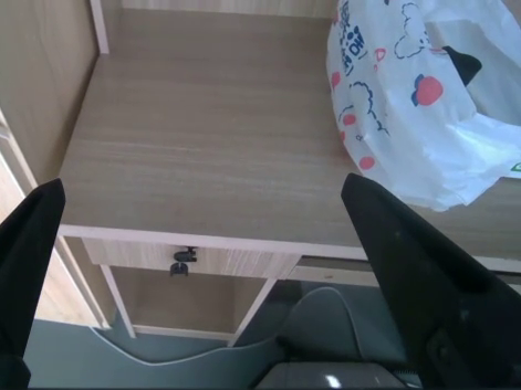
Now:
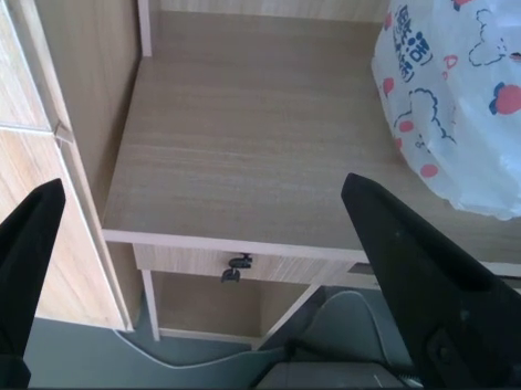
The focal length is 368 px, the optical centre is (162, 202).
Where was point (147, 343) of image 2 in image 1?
[124, 340]
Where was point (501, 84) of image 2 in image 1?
[421, 76]
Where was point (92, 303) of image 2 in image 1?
[62, 299]
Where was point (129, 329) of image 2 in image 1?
[106, 326]
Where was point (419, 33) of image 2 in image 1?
[356, 27]
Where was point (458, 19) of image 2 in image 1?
[387, 12]
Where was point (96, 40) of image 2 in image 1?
[36, 36]
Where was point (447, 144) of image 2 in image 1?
[383, 136]
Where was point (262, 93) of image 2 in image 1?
[216, 89]
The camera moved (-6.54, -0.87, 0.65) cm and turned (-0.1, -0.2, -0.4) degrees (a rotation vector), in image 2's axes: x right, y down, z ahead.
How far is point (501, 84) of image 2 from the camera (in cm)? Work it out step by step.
Match in image 1: (421, 76)
Lens distortion: too large to triangulate
Depth by eye ≈ 32.8 cm
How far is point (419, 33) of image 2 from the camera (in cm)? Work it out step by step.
Match in image 1: (356, 27)
Lens distortion: too large to triangulate
Depth by eye ≈ 41.0 cm
